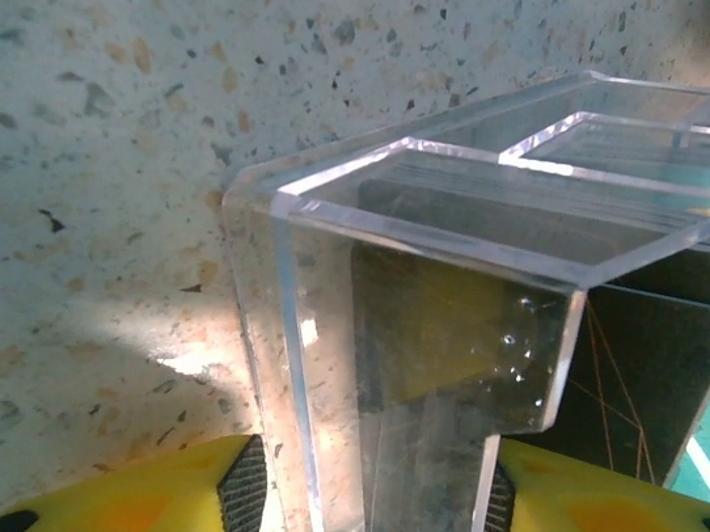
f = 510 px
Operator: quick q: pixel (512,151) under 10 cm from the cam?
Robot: Yep
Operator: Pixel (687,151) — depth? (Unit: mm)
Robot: Depth: 81 mm.
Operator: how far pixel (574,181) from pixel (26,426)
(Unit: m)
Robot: 0.083 m or so.
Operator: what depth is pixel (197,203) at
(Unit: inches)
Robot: It's 2.8 in away.
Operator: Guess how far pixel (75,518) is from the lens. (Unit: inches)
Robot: Roughly 2.4 in from the viewpoint.
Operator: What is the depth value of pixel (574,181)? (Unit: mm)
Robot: I'd say 72 mm.
